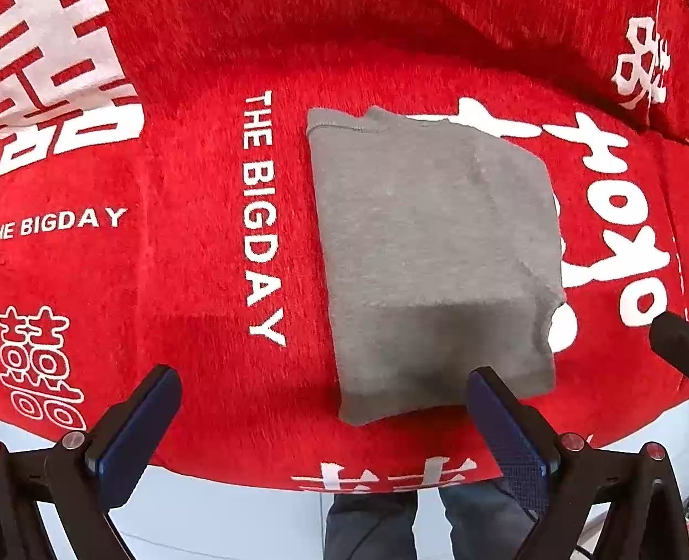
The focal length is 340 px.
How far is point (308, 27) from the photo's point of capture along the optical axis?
30.9 cm

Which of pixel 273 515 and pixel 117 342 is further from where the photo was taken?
pixel 273 515

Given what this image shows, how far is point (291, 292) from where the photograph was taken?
319 mm

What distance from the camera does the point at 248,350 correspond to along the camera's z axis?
314 mm

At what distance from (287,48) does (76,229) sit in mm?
354

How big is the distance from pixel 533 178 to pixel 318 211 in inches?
8.68

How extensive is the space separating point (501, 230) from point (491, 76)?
254 mm

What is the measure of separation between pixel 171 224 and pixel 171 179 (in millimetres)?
61

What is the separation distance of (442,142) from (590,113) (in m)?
0.314

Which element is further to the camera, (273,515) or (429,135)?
(273,515)

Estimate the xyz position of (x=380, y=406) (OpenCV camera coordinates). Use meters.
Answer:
(0.030, 0.103, 0.265)

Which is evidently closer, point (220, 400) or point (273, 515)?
point (220, 400)

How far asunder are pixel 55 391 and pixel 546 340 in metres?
0.568

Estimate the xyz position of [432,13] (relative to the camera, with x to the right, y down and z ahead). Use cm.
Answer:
(10.4, -28.9, 28.1)

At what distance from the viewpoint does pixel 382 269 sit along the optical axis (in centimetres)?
27.7

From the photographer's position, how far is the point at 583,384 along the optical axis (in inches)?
12.14

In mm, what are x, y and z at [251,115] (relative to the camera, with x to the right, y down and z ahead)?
(-110, -198, 367)

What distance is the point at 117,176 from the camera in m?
0.364

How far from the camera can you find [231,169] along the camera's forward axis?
351mm

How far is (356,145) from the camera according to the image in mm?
310

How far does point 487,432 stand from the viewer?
0.098 meters
